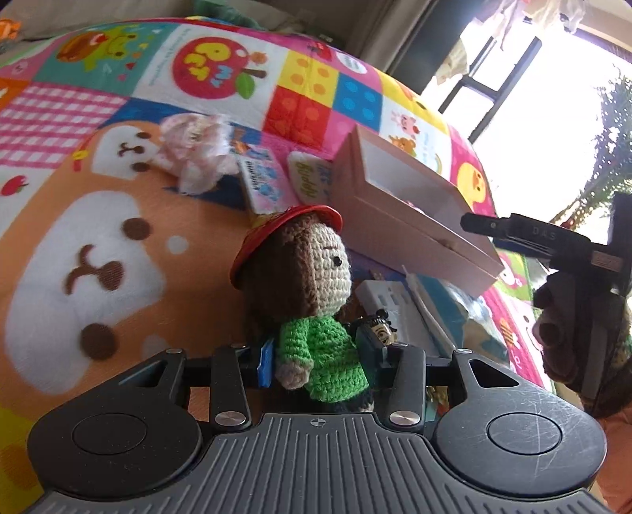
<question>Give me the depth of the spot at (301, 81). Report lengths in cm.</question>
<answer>41.8</answer>
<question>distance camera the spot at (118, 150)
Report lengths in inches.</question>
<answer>8.7</answer>
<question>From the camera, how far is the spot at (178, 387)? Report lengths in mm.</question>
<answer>71</answer>
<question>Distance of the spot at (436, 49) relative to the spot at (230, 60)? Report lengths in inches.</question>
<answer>37.2</answer>
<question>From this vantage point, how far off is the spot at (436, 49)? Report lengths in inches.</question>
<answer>34.2</answer>
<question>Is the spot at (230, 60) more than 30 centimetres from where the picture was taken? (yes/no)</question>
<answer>Yes.</answer>
